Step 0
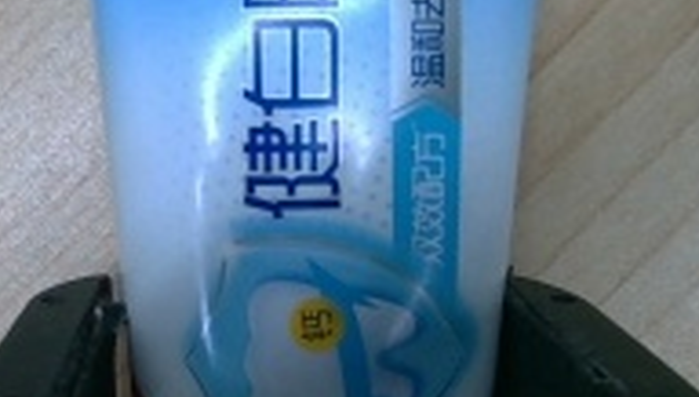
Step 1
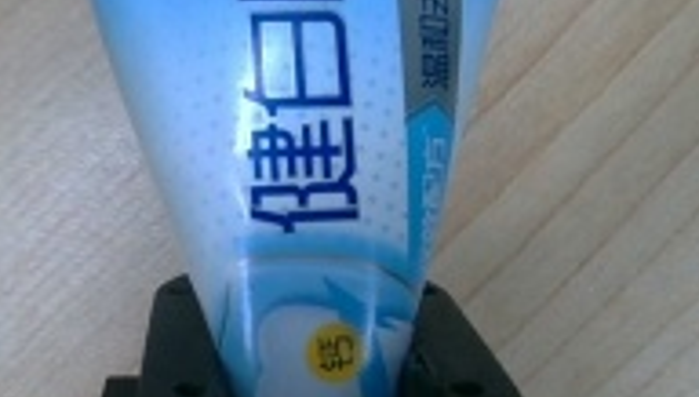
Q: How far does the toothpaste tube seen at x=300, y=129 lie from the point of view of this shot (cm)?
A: 7.9 cm
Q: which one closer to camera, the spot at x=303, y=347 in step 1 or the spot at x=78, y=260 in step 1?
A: The spot at x=303, y=347 in step 1
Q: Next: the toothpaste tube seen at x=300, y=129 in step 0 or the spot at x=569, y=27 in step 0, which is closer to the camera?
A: The toothpaste tube seen at x=300, y=129 in step 0
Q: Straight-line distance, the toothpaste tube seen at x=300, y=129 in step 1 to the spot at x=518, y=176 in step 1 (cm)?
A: 6.1 cm
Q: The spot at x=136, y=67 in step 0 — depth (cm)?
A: 8.4 cm
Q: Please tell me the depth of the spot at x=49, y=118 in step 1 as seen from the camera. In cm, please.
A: 12.3 cm
